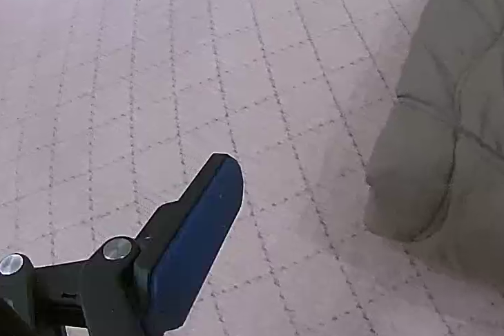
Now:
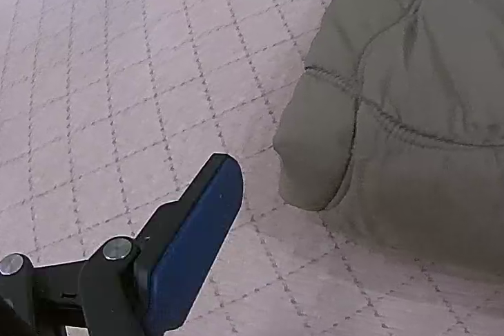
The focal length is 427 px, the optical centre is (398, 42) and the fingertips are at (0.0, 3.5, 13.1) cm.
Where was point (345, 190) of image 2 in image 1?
[440, 223]
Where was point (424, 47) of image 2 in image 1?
out of view
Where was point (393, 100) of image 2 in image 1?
[493, 132]
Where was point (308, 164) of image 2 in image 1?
[402, 196]
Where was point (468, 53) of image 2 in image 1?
out of view
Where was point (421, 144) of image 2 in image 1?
out of view
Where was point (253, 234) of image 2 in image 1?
[332, 261]
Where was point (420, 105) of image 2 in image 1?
out of view
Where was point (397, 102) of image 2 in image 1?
[497, 134]
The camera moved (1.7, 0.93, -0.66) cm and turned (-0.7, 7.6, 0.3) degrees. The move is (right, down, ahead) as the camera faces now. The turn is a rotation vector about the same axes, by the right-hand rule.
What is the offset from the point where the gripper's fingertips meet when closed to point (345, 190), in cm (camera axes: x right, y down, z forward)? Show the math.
Match in image 1: (440, 223)
Lens distortion: too large to triangulate
Depth ≈ 16.6 cm
Right of the camera ≈ -2.2 cm
Down from the camera ≈ 6.0 cm
Offset = (right, down, depth) − fingertips = (-2.2, 6.0, 16.6) − (0.0, 3.5, 13.1) = (-2.2, 2.5, 3.5) cm
Between the fingers? no
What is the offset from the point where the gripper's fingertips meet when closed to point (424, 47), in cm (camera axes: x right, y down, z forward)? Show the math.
Match in image 1: out of view, so can't triangulate
Depth ≈ 18.2 cm
Right of the camera = (x − centre x) × depth ÷ focal length = (424 − 398) × 18.2 ÷ 427 = 1.1 cm
Down from the camera = (y − centre y) × depth ÷ focal length = (47 − 42) × 18.2 ÷ 427 = 0.2 cm
Offset = (right, down, depth) − fingertips = (1.1, 0.2, 18.2) − (0.0, 3.5, 13.1) = (1.1, -3.3, 5.1) cm
Between the fingers? no
